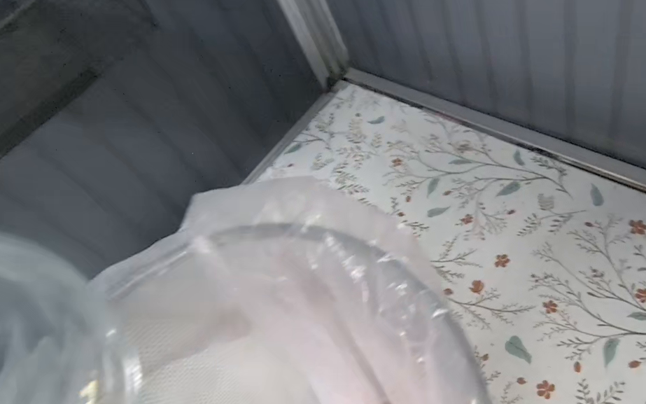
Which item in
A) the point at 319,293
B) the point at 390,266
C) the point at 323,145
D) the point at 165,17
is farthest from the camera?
the point at 323,145

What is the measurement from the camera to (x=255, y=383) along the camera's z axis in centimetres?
37.3

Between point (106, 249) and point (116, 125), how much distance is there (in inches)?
6.33

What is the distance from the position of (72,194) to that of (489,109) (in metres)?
0.549

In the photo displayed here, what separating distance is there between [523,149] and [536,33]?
0.140m

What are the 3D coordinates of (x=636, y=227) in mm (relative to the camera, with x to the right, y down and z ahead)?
(335, 23, 448)

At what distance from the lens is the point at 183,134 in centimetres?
74.3

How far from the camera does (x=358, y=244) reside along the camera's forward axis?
0.730 ft

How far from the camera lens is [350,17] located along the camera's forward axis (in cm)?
74.1

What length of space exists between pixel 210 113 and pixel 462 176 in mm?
384

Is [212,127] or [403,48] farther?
[212,127]

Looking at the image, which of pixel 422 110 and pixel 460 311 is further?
pixel 422 110

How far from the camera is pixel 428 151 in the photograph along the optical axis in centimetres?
64.8

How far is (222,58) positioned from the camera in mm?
747

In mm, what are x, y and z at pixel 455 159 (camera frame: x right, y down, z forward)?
(180, -53, 618)

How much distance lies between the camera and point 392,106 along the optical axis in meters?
0.737

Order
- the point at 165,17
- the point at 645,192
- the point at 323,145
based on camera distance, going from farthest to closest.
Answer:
the point at 323,145 → the point at 165,17 → the point at 645,192

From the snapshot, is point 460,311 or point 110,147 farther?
point 110,147

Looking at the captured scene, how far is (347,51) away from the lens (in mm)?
820

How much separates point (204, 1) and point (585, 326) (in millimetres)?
614

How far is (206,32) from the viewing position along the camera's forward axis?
72.2 cm

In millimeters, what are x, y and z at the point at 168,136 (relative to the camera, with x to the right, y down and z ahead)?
(-204, -80, 732)

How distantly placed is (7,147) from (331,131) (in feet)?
1.314
